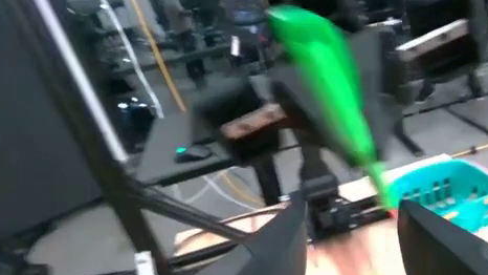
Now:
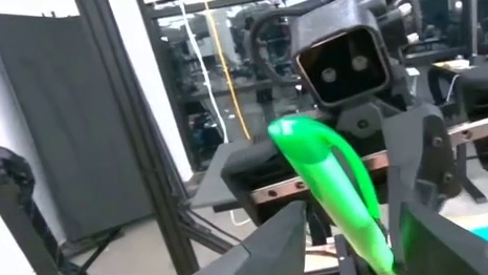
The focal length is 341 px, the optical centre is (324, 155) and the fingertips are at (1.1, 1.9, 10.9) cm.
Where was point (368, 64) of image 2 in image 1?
out of view
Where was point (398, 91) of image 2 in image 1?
[351, 18]
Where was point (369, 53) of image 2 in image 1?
out of view
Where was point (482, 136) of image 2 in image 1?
[425, 51]
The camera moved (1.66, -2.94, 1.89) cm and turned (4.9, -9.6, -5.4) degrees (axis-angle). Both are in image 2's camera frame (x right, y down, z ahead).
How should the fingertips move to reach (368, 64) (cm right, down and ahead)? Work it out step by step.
Match in image 1: out of view, so can't triangulate
Depth by eye: about 18.7 cm
Right of the camera = (x - centre x) * depth / focal length = (368 - 324) * 18.7 / 341 = 2.4 cm
Down from the camera = (y - centre y) * depth / focal length = (64 - 155) * 18.7 / 341 = -5.0 cm
Offset = (right, down, depth) - fingertips = (2.4, -5.0, 18.7) - (1.1, 1.9, 10.9) = (1.3, -6.9, 7.8) cm
Between the fingers? no
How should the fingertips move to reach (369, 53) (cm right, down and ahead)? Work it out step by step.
Match in image 1: out of view, so can't triangulate
Depth by eye: about 18.3 cm
Right of the camera = (x - centre x) * depth / focal length = (369 - 324) * 18.3 / 341 = 2.4 cm
Down from the camera = (y - centre y) * depth / focal length = (53 - 155) * 18.3 / 341 = -5.5 cm
Offset = (right, down, depth) - fingertips = (2.4, -5.5, 18.3) - (1.1, 1.9, 10.9) = (1.3, -7.4, 7.4) cm
Between the fingers? no
